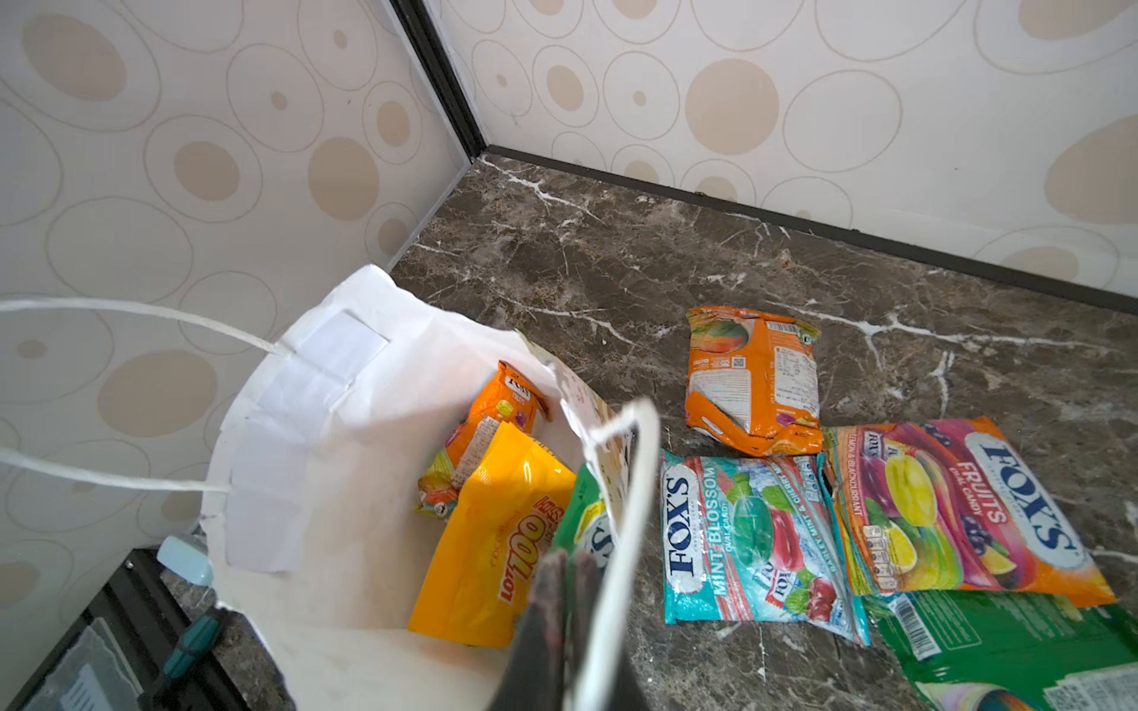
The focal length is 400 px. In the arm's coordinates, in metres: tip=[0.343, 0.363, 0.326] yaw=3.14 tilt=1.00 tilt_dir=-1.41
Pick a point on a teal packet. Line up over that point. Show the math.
Teal packet: at (753, 564)
Spot straight below the gripper: (564, 578)
Offset right in the picture ≈ 0.085 m
Offset up in the picture ≈ 0.012 m
Picture right, in the arm's axes = (cos(yaw), sin(yaw)) = (cos(3.14), sin(3.14)) = (-1.000, 0.002)
Picture up, in the arm's axes = (-sin(yaw), cos(yaw)) = (-0.002, -1.000)
Move = offset right × picture right + offset up × picture up = 0.085 × (-1.000, 0.002) + 0.012 × (-0.002, -1.000) = (-0.085, -0.012) m
New position = tip + move = (0.343, 0.363) + (-0.085, -0.012) = (0.258, 0.351) m
Length of the move = √((-0.085)² + (-0.012)²) = 0.086 m
Lined up to begin with (within 0.02 m)? 0.086 ≥ 0.02, so no
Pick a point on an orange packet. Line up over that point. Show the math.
Orange packet: at (753, 371)
Spot straight below the gripper: (564, 578)
Offset right in the picture ≈ 0.117 m
Offset up in the picture ≈ 0.163 m
Picture right, in the arm's axes = (cos(yaw), sin(yaw)) = (cos(3.14), sin(3.14)) = (-1.000, 0.002)
Picture up, in the arm's axes = (-sin(yaw), cos(yaw)) = (-0.002, -1.000)
Move = offset right × picture right + offset up × picture up = 0.117 × (-1.000, 0.002) + 0.163 × (-0.002, -1.000) = (-0.117, -0.163) m
New position = tip + move = (0.343, 0.363) + (-0.117, -0.163) = (0.226, 0.200) m
Length of the move = √((-0.117)² + (-0.163)²) = 0.201 m
Lined up to begin with (within 0.02 m)? 0.201 ≥ 0.02, so no
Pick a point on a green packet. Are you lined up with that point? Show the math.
Green packet: at (990, 650)
Spot straight below the gripper: (564, 578)
Offset right in the picture ≈ 0.220 m
Offset up in the picture ≈ -0.039 m
Picture right, in the arm's axes = (cos(yaw), sin(yaw)) = (cos(3.14), sin(3.14)) = (-1.000, 0.002)
Picture up, in the arm's axes = (-sin(yaw), cos(yaw)) = (-0.002, -1.000)
Move = offset right × picture right + offset up × picture up = 0.220 × (-1.000, 0.002) + (-0.039) × (-0.002, -1.000) = (-0.220, 0.039) m
New position = tip + move = (0.343, 0.363) + (-0.220, 0.039) = (0.123, 0.402) m
Length of the move = √((-0.220)² + 0.039²) = 0.223 m
Lined up (within 0.02 m)? 0.223 ≥ 0.02, so no
